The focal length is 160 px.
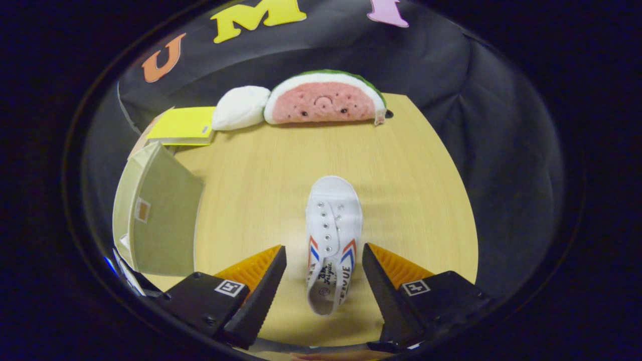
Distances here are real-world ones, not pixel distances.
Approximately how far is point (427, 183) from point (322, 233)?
23.5cm

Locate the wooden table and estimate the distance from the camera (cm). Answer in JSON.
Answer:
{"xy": [411, 165], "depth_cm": 30.8}

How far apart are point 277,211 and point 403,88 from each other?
0.674 metres

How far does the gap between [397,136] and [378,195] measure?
200 mm

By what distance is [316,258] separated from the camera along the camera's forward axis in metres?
0.181

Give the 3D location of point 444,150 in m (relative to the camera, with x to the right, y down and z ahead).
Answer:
(0.311, -0.104, 0.330)

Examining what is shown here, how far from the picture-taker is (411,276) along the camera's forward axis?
3.20 inches

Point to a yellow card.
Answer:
(183, 125)

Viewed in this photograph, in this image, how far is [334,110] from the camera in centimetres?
32.1

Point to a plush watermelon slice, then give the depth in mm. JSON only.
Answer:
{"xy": [323, 100], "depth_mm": 301}

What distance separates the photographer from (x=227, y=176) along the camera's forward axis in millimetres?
322

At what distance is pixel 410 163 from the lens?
1.020 ft

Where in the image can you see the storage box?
[157, 218]

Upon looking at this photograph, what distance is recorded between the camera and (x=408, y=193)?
27.0 centimetres

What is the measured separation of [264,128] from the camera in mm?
395

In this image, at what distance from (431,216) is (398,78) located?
58.3cm

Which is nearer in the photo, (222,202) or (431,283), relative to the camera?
(431,283)

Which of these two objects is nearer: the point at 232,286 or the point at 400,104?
the point at 232,286

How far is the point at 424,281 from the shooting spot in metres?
0.064

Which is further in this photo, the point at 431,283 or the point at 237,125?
the point at 237,125

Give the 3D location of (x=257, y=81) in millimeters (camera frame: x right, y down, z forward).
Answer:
(-264, -455, 452)
